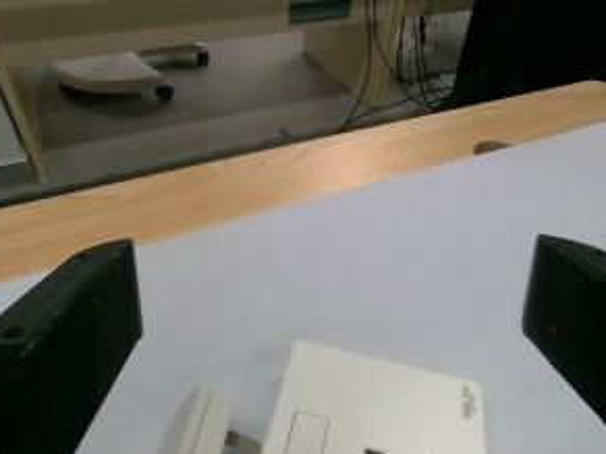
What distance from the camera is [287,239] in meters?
0.289

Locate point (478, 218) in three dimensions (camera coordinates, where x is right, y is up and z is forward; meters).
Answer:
(0.121, 0.006, 0.318)

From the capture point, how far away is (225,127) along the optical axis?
5.144 ft

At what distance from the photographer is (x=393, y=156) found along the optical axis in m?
0.405

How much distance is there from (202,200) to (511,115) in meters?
0.333

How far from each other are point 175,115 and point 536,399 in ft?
5.173

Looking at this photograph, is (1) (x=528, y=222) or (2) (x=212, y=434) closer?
(2) (x=212, y=434)

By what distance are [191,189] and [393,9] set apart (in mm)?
1351

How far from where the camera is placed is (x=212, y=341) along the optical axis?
0.759ft

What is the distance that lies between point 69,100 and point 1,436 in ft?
6.076

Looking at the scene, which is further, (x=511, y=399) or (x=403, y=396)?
(x=511, y=399)

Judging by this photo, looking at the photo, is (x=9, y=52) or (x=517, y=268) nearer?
(x=517, y=268)

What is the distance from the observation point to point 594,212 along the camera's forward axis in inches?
13.07

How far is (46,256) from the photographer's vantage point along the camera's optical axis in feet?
0.957

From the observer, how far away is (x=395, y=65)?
1.635 metres

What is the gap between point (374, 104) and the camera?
5.525ft

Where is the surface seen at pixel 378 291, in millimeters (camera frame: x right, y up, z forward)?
(44, -37, 264)
